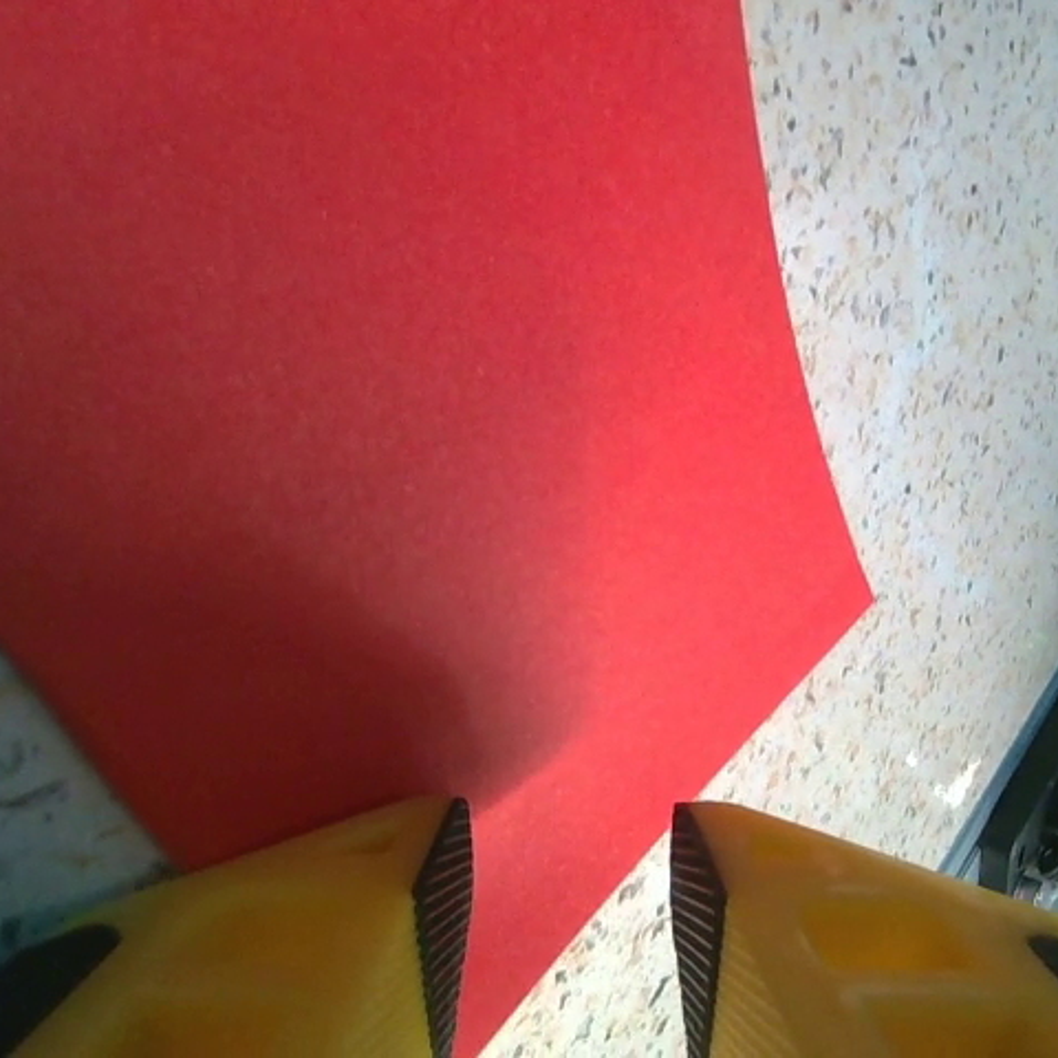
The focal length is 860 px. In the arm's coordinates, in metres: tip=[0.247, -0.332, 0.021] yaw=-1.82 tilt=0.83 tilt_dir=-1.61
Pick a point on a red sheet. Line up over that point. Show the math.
Red sheet: at (329, 386)
Going straight down, the gripper lands at: (494, 796)
Gap right in the image ≈ -0.018 m
Gap up in the image ≈ 0.050 m
Image right, in the arm's axes = (cos(yaw), sin(yaw)) = (cos(-1.82), sin(-1.82)) = (-0.247, -0.969)
Image up, in the arm's axes = (-sin(yaw), cos(yaw)) = (0.969, -0.247)
Move = gap right * image right + gap up * image up = -0.018 * (-0.247, -0.969) + 0.050 * (0.969, -0.247) = (0.053, 0.005) m
Goal = tip + move = (0.247, -0.332) + (0.053, 0.005) = (0.300, -0.327) m
Distance to move = sqrt(0.053^2 + 0.005^2) = 0.053 m
Lined up already (within 0.02 m)? 0.053 >= 0.02, so no
